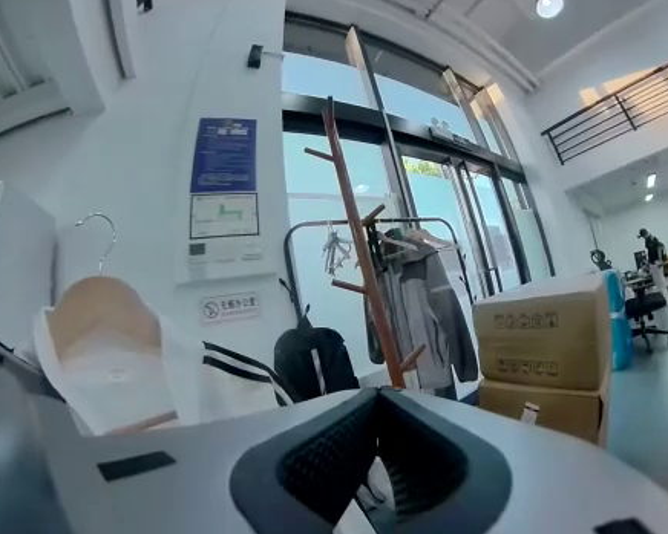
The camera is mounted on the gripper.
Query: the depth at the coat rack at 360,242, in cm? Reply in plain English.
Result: I'd say 57.8 cm.
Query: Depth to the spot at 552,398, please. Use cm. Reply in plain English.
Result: Somewhere near 37.1 cm.
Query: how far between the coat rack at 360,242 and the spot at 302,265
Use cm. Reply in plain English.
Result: 84.6 cm or so.
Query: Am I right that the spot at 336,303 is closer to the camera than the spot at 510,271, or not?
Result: yes
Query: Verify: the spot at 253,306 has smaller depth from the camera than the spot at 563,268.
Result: yes
